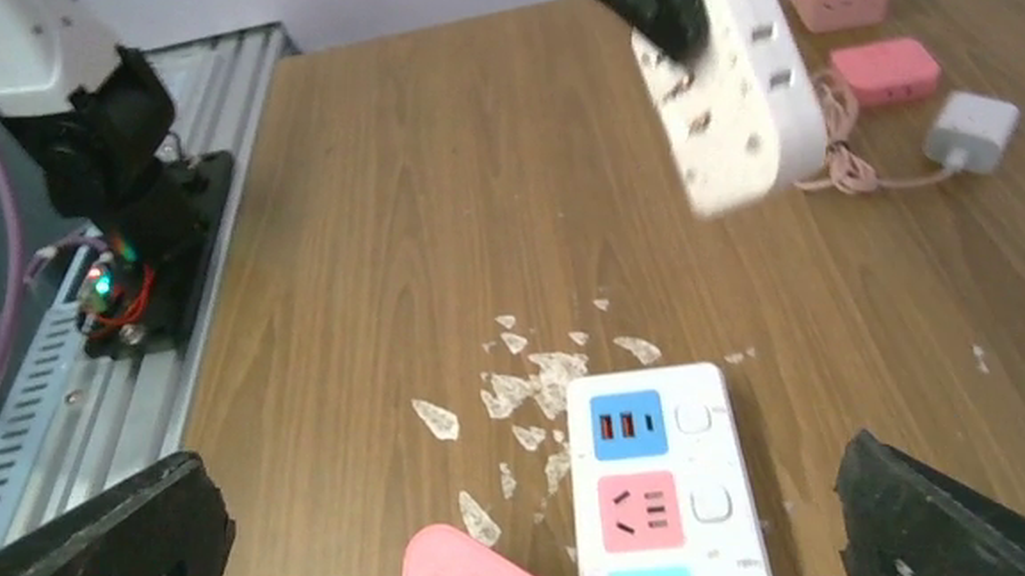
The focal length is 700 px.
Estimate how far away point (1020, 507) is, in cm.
30.7
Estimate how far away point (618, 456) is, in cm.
32.3
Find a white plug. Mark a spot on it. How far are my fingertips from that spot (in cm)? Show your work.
Where the fingertips would meet: pixel (533, 489), depth ≈ 9.6 cm
White plug: pixel (972, 132), depth ≈ 42.9 cm
Ahead = object depth - fingertip depth = 42.9 - 9.6 = 33.3 cm
Right of the fingertips ≈ 27.5 cm
Down from the fingertips ≈ -10.6 cm
Straight-line distance = √(ahead² + right² + down²) = √(33.3² + 27.5² + (-10.6)²) = 44.5 cm
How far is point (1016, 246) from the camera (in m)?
0.400
